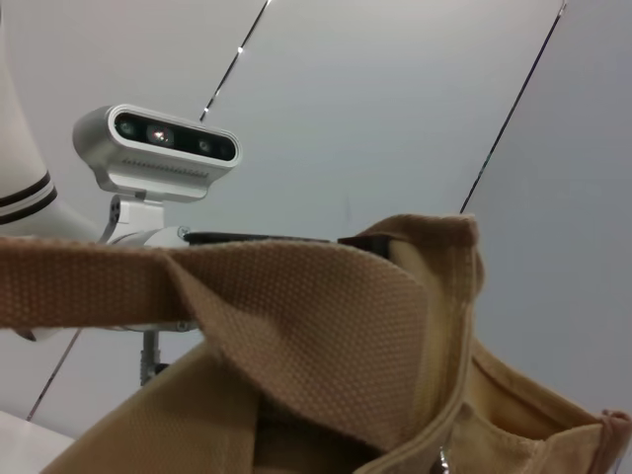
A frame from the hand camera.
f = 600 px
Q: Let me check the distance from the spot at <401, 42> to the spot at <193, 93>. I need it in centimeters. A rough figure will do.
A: 30 cm
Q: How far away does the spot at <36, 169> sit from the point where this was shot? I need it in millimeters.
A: 404 mm
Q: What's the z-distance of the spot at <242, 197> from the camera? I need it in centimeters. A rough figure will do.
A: 79 cm
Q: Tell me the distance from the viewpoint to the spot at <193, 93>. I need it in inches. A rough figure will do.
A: 30 in
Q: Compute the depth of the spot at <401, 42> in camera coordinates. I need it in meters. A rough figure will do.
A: 0.85 m
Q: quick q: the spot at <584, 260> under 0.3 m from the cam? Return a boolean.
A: false
